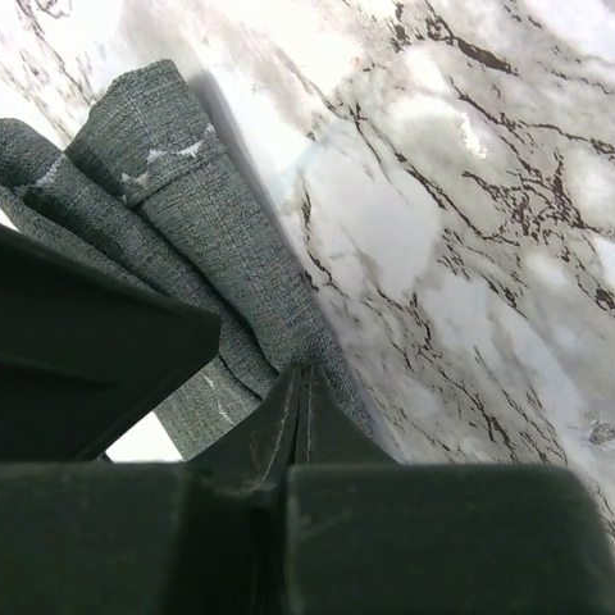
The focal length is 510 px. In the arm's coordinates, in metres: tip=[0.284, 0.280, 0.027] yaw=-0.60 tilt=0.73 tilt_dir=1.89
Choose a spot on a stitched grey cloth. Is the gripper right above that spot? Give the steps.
Stitched grey cloth: at (146, 201)
Going straight down, the gripper lands at: (328, 358)
Error right in the image ≈ -0.048 m
Error up in the image ≈ 0.049 m
Image right, in the arm's axes = (cos(yaw), sin(yaw)) = (cos(-0.60), sin(-0.60)) = (0.825, -0.565)
Image up, in the arm's axes = (-sin(yaw), cos(yaw)) = (0.565, 0.825)
Move = error right × image right + error up × image up = -0.048 × (0.825, -0.565) + 0.049 × (0.565, 0.825) = (-0.012, 0.068) m
Target = tip + move = (0.284, 0.280) + (-0.012, 0.068) = (0.272, 0.348) m
Length of the move = √((-0.012)² + 0.068²) = 0.069 m
Lined up (within 0.02 m)? 0.069 ≥ 0.02, so no
